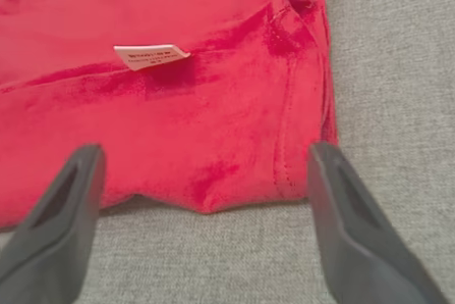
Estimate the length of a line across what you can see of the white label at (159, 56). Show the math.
True size ≈ 3.0 cm
Edges: (121, 58), (189, 56)
Size in pixels = sqrt((189 - 121)^2 + (58 - 56)^2) = 68 px
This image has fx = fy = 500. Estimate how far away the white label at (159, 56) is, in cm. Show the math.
Distance = focal length * true size / size in pixels = 500 * 3.0 / 68 = 22.1 cm
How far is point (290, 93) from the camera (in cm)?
19.5
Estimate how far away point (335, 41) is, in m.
0.221
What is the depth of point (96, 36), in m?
0.297
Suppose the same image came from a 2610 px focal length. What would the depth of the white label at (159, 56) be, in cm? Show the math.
Distance = focal length * true size / size in pixels = 2610 * 3.0 / 68 = 115.1 cm
